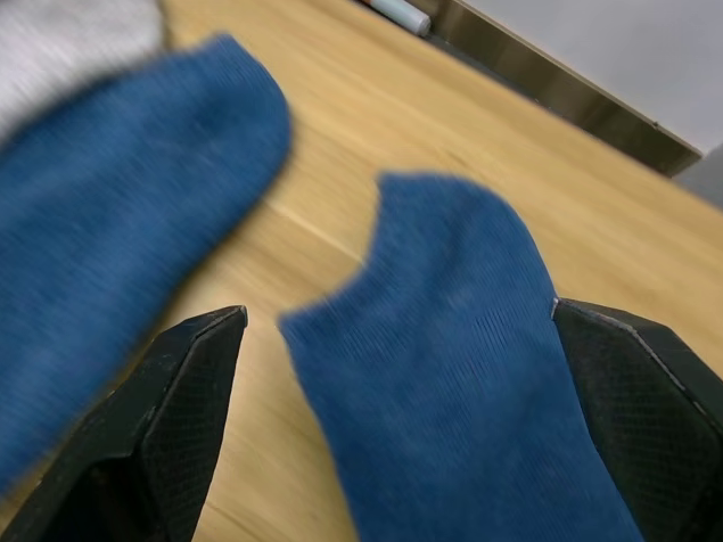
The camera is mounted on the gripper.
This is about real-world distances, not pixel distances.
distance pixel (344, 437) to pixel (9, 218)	128 mm.
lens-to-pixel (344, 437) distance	130 mm.
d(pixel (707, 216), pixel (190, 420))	207 mm.
